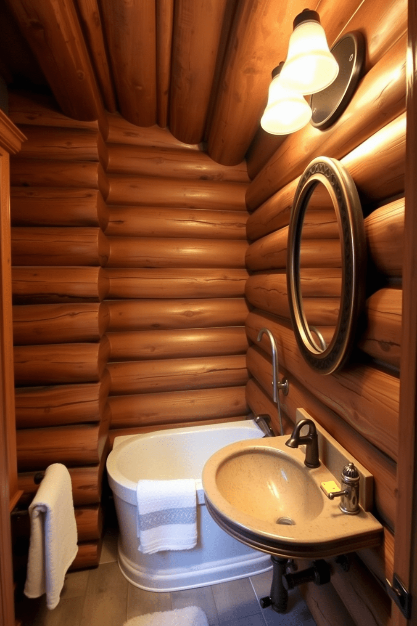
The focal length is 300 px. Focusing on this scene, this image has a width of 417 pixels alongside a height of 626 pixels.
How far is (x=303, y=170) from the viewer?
143cm

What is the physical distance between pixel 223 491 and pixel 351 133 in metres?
1.42

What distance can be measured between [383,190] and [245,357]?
1.63 m

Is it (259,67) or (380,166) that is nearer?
(380,166)

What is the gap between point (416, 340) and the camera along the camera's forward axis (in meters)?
0.58

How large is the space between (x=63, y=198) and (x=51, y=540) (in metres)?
1.77

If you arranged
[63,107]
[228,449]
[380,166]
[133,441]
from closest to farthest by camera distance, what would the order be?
[380,166]
[228,449]
[63,107]
[133,441]

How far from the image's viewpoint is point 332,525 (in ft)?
2.98

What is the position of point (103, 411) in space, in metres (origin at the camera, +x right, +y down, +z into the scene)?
(-0.68, 0.64, 1.94)

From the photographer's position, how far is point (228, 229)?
2301 mm

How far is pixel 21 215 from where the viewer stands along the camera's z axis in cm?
176

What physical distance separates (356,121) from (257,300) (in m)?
1.21

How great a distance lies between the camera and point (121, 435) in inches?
83.7

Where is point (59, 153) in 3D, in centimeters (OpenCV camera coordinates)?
(-89, -95, 178)

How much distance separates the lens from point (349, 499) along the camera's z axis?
3.08ft

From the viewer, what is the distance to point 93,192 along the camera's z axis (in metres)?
1.80

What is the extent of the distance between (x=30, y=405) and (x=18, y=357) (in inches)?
11.4

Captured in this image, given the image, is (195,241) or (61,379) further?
(195,241)

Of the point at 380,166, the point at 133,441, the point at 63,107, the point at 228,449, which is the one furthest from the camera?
the point at 133,441

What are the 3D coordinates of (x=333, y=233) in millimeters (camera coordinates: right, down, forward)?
(461, -294, 1104)

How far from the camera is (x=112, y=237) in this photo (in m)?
2.16

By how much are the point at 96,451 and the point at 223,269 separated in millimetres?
1502

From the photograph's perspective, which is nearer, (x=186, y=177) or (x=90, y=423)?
(x=90, y=423)
